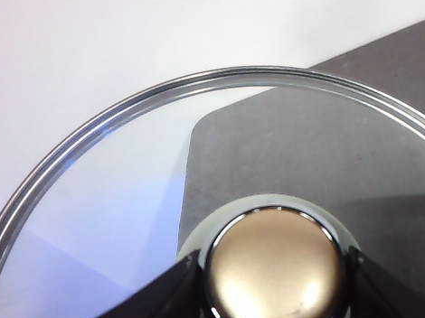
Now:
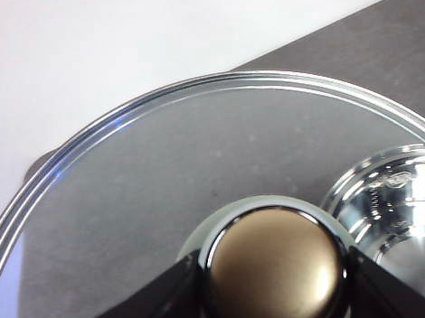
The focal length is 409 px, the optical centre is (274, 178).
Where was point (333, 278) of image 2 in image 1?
moved
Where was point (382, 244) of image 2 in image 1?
out of view
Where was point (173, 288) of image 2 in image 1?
on the gripper
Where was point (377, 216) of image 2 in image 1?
out of view
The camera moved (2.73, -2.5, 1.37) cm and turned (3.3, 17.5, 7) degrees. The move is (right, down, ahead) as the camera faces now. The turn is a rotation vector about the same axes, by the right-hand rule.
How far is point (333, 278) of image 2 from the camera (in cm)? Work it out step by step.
Same point in image 1: it moved, so can't triangulate
Depth by eye: about 11.2 cm
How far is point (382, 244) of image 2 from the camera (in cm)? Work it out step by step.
Same point in image 1: out of view, so can't triangulate
Depth by eye: about 47.0 cm
